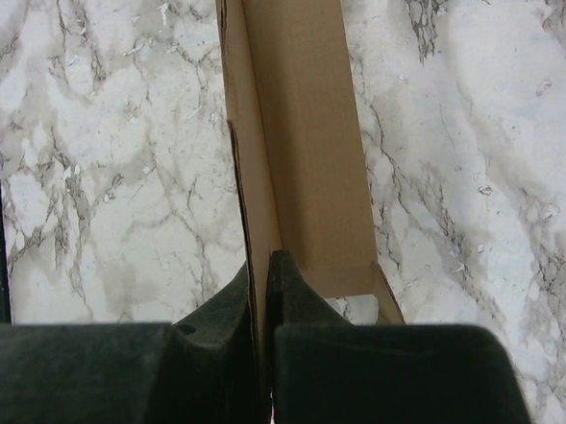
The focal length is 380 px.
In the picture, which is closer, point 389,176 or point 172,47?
point 389,176

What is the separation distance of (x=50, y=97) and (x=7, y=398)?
0.38 m

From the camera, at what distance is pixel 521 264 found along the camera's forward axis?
264 millimetres

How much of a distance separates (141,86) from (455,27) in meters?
0.25

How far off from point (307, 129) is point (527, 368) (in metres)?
0.24

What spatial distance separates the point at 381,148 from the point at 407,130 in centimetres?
2.2

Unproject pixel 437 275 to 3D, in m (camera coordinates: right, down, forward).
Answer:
(0.114, 0.047, 0.276)

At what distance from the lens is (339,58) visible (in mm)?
191

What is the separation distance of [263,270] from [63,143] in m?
0.30

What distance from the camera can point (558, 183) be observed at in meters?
0.26

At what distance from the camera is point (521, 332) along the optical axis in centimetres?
26.6

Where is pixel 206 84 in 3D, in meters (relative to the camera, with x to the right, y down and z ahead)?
(-0.062, -0.102, 0.304)

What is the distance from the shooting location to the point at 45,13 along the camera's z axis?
1.087 feet

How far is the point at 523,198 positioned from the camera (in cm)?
26.1

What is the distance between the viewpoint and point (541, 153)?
0.26 metres

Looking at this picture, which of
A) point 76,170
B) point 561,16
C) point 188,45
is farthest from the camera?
point 76,170

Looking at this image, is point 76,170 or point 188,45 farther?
point 76,170

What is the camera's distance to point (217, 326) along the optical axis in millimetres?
76

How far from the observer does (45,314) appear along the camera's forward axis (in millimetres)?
349

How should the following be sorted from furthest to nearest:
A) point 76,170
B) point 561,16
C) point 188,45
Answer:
point 76,170 → point 188,45 → point 561,16

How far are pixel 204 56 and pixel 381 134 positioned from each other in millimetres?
155

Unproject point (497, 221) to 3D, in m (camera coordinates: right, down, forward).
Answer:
(0.152, 0.006, 0.265)

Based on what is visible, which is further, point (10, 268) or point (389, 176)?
point (10, 268)
